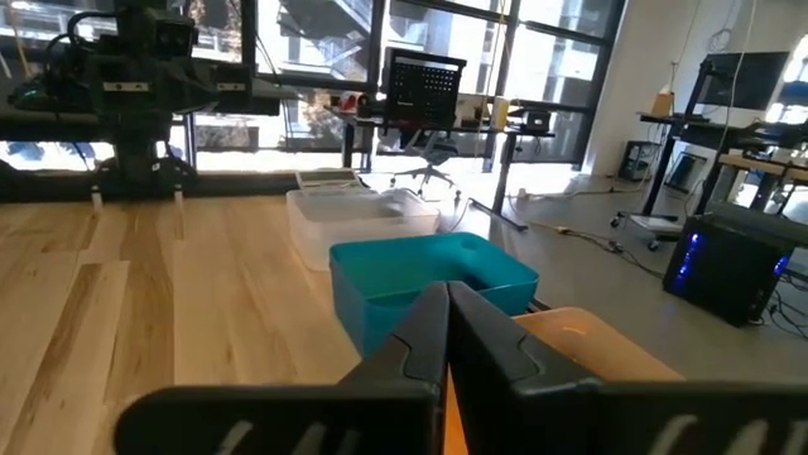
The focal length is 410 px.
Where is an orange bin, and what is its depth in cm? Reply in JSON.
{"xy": [568, 327], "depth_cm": 35.1}
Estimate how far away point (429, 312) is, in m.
0.084
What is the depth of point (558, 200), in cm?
428.2
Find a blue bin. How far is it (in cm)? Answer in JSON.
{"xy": [383, 269], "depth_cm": 45.2}
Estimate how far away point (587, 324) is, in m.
0.352
